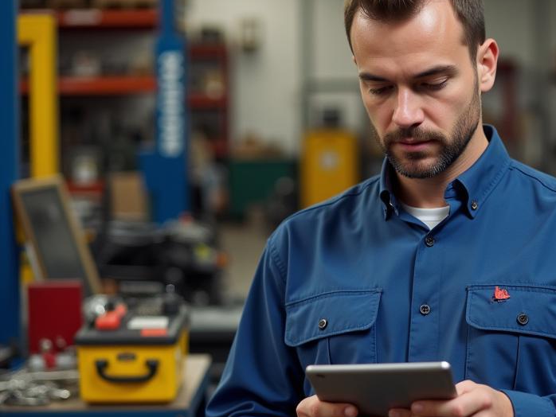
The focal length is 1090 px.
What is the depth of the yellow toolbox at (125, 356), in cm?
264.6
